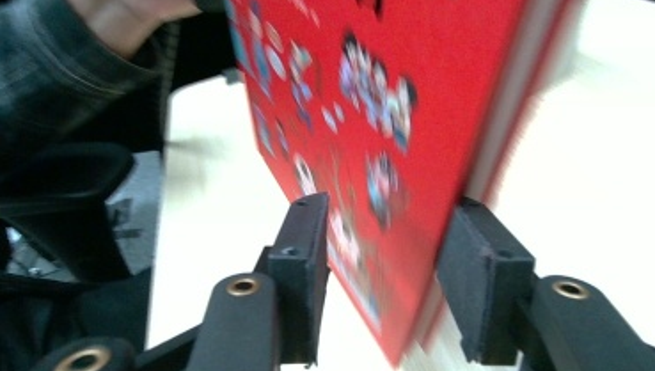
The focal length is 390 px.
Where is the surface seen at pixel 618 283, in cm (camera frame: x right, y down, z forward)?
(16.8, 5.6, 21.2)

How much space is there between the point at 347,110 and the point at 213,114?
1.138 ft

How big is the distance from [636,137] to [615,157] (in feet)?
0.100

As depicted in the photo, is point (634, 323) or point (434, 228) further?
point (634, 323)

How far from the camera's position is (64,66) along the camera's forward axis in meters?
0.261

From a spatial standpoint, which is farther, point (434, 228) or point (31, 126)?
point (31, 126)

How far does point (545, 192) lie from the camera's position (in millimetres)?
270

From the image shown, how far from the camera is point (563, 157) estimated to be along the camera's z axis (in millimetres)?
291

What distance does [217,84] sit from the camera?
52.3cm

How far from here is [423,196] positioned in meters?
0.118

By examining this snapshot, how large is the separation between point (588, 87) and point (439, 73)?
33.6cm

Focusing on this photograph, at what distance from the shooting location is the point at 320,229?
0.281ft

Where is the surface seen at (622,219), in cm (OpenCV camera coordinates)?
(19.2, 2.2, 24.0)

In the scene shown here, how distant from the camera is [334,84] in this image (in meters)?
0.153

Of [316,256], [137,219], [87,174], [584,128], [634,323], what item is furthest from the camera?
[137,219]

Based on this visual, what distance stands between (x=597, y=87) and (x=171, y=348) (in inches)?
16.09

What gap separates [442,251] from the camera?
0.315 ft
